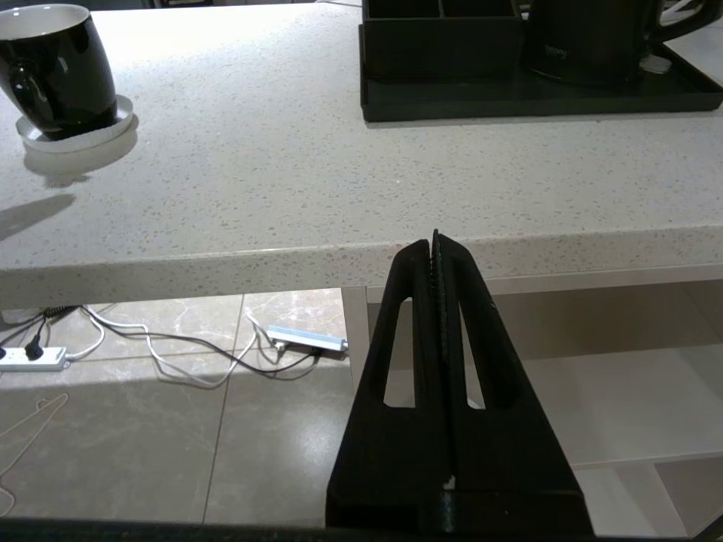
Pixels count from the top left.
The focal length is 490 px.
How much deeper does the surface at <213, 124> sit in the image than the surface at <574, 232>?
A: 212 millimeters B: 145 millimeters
B

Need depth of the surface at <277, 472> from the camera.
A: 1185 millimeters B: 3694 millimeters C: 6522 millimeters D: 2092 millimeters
A

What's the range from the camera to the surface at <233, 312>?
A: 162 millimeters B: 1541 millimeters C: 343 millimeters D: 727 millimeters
B

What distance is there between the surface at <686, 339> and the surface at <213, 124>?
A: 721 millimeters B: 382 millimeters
A

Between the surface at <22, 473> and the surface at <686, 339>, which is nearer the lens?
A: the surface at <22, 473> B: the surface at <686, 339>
B

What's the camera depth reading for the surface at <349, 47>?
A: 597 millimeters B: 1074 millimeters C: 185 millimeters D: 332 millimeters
A

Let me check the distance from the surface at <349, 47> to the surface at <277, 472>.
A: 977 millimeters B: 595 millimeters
A

